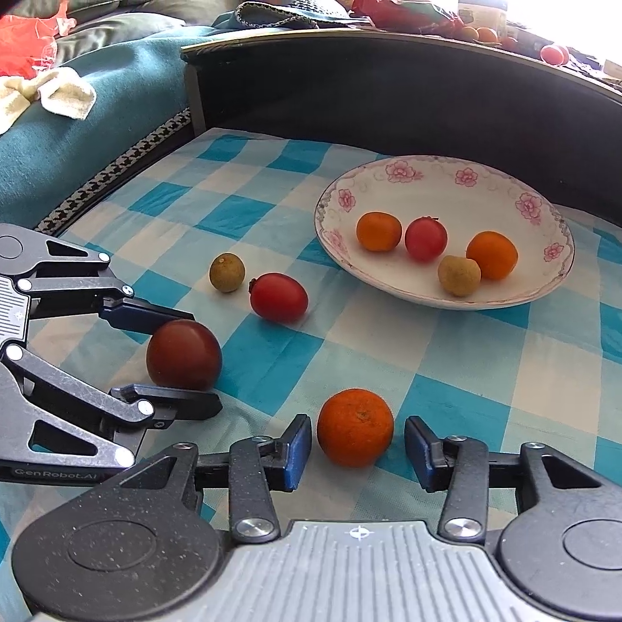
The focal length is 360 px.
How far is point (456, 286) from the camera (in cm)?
19.7
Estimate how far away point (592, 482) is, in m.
0.062
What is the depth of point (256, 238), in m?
0.259
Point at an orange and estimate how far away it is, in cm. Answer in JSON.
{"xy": [355, 427], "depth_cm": 12.7}
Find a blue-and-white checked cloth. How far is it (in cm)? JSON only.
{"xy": [527, 383], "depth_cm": 17.8}
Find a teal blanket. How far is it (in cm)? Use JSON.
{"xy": [96, 124], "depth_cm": 26.2}
